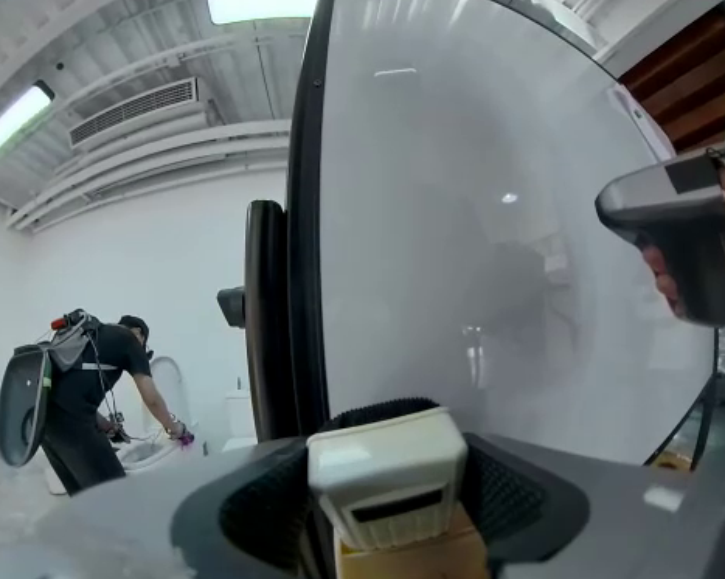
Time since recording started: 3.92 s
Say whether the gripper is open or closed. Partly open, around a white object
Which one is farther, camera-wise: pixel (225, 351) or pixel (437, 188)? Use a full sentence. Of pixel (225, 351) and pixel (437, 188), the one with the larger depth is pixel (225, 351).
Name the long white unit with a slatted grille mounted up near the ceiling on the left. An air conditioner
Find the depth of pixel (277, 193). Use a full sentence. The scene depth at pixel (277, 193) is 193.6 centimeters.
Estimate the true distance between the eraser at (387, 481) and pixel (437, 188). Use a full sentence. Taking depth into account, the eraser at (387, 481) and pixel (437, 188) are 17.0 centimeters apart.
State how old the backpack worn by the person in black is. The photo can't show how old the backpack is.
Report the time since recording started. 3.92 s
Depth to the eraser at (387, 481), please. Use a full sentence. The distance from the camera to the eraser at (387, 481) comes out to 5.8 centimeters.
